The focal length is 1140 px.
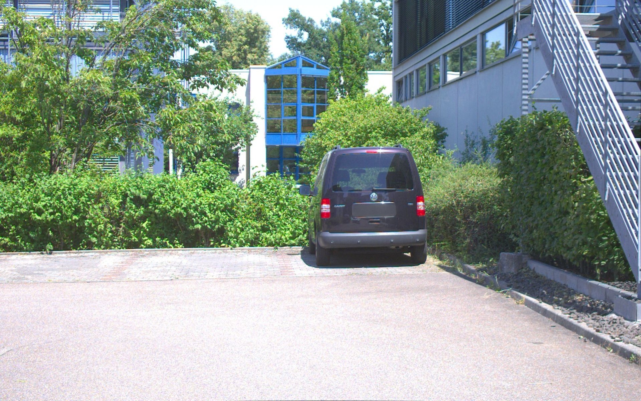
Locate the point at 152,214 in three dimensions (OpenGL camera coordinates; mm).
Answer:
(-3110, -341, -21389)

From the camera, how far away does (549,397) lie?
793cm

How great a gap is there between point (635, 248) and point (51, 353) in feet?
18.2

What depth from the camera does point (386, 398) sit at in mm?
7934

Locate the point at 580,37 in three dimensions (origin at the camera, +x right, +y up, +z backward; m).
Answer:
(2.95, 1.77, -12.84)

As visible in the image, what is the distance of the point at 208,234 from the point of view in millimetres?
22017

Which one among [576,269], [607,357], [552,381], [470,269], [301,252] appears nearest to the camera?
[552,381]

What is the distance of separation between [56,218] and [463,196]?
25.5 ft

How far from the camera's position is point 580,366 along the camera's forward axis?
9250 mm

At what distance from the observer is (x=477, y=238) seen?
17479mm

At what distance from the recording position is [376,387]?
8.37 meters

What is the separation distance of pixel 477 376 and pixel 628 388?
1.13 meters

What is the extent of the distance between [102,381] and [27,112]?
1466 cm

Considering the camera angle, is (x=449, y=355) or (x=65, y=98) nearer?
(x=449, y=355)

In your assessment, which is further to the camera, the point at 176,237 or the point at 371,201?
the point at 176,237

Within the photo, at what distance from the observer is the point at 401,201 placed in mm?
17321

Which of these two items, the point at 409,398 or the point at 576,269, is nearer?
the point at 409,398

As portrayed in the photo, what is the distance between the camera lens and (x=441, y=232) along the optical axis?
69.1ft

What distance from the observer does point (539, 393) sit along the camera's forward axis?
8.13 m

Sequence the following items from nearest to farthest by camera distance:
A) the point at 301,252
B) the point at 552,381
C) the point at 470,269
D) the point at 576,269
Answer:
the point at 552,381 → the point at 576,269 → the point at 470,269 → the point at 301,252

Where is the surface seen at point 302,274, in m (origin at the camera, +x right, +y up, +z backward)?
(-0.23, -1.13, -16.71)

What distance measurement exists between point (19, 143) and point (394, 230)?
9.57 meters

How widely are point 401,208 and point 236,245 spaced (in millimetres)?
5139
